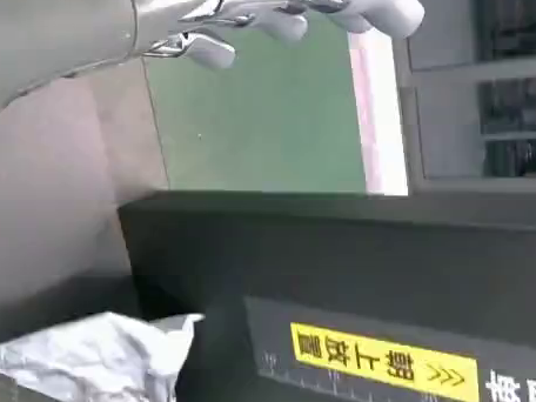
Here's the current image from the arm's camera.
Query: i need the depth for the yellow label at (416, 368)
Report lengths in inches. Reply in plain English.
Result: The z-distance from the camera to the yellow label at (416, 368) is 8.8 in.
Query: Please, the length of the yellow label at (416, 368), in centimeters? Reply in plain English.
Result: The true length of the yellow label at (416, 368), not its pixel size, is 9.1 cm.
